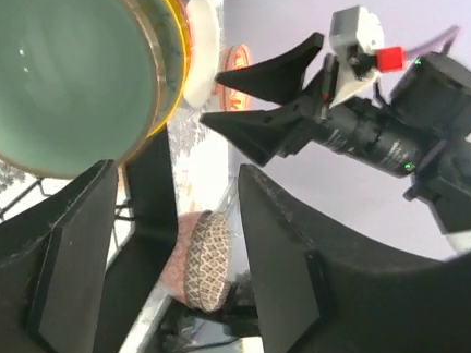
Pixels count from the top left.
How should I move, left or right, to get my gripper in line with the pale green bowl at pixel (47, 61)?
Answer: Left
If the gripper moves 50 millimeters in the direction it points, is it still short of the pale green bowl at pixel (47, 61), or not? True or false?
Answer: True
